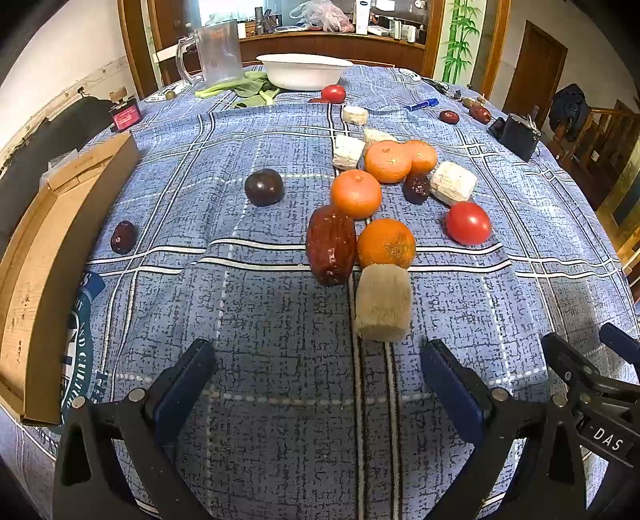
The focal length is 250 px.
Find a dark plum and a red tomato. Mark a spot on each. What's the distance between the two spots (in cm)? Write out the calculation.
Dark plum: pixel (264, 187), depth ≈ 15.6 cm
Red tomato: pixel (468, 223), depth ≈ 13.0 cm
Gap in the image plane ≈ 13.2 cm
Depth gap = 15.6 − 13.0 = 2.6 cm
Total distance = √(gap in the image plane² + depth gap²) = √(13.2² + 2.6²) = 13.5 cm
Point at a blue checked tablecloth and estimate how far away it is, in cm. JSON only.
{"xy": [280, 320], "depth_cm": 12.0}
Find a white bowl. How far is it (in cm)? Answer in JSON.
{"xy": [304, 70], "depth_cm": 25.8}
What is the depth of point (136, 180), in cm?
19.5
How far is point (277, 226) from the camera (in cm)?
15.3
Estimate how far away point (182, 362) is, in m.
0.08
